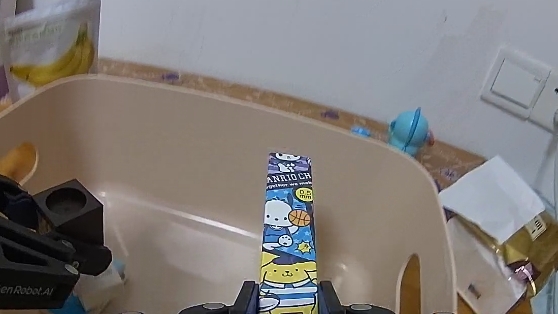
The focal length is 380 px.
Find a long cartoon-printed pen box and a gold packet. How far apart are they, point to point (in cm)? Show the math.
Long cartoon-printed pen box: pixel (287, 311), depth ≈ 12.1 cm
Gold packet: pixel (535, 251), depth ≈ 28.6 cm
Offset across the image ≈ 22.2 cm
Depth offset = 28.6 - 12.1 = 16.5 cm
Distance = √(offset across the image² + depth offset²) = √(22.2² + 16.5²) = 27.7 cm
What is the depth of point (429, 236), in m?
0.215
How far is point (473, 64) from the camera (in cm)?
46.1
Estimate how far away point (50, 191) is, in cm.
18.4
